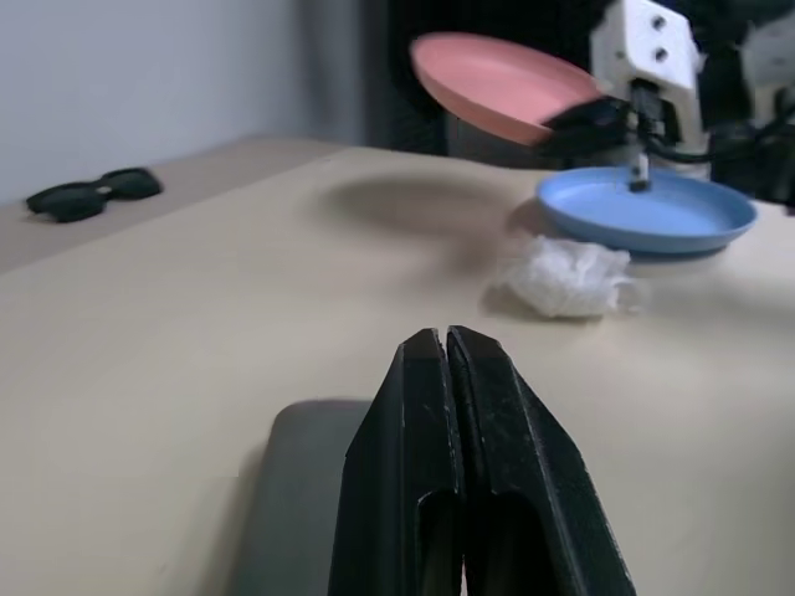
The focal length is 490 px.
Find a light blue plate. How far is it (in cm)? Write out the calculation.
Pixel: (686, 216)
Endpoints: (542, 204), (755, 218)
Apparent size = sqrt((755 - 542)^2 + (218 - 204)^2) = 213 px
Real size ≈ 17.9 cm
Depth = focal length * real size / apparent size = 490 * 17.9 / 213 = 41.2 cm
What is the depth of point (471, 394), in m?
0.07
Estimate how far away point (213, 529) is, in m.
0.19
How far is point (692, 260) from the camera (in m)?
0.38
